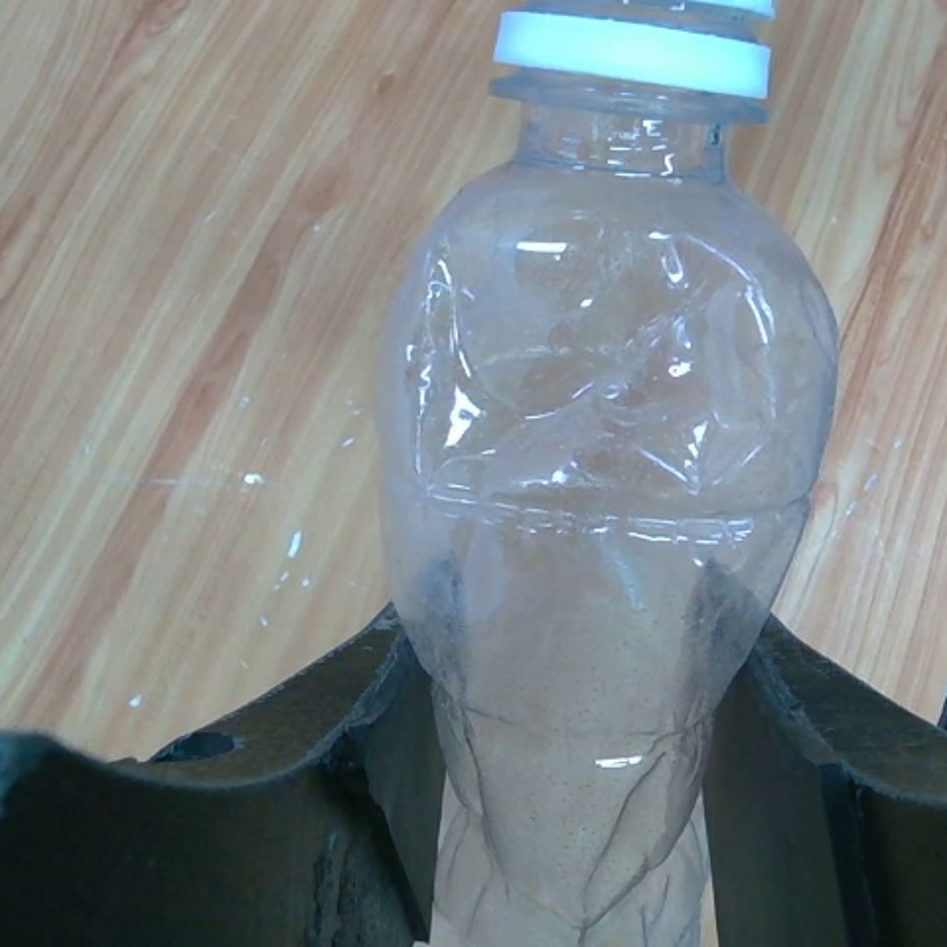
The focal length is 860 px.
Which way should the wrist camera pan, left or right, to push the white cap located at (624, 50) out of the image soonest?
Left.
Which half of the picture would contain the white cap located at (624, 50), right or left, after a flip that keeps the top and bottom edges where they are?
Left.
